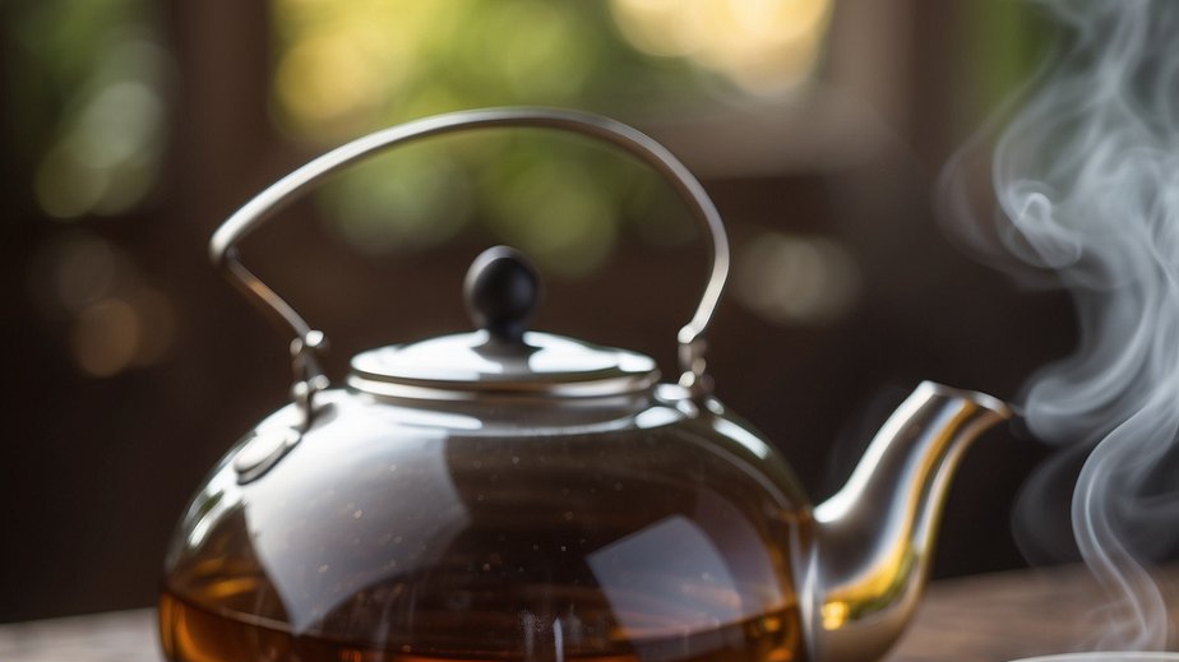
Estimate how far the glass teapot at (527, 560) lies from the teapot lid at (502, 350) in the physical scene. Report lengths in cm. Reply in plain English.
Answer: Taking depth into account, the teapot lid at (502, 350) and the glass teapot at (527, 560) are 7.0 centimetres apart.
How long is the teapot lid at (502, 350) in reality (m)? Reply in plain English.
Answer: End to end, the teapot lid at (502, 350) spans about 0.077 metres.
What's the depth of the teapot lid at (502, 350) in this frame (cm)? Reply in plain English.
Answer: Along the camera's viewing axis, the teapot lid at (502, 350) is 73.3 centimetres out.
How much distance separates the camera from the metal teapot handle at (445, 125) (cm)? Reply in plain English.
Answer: The distance from the camera to the metal teapot handle at (445, 125) is 74.9 centimetres.
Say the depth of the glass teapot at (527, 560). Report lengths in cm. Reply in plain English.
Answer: The glass teapot at (527, 560) is at a depth of 69.0 centimetres.
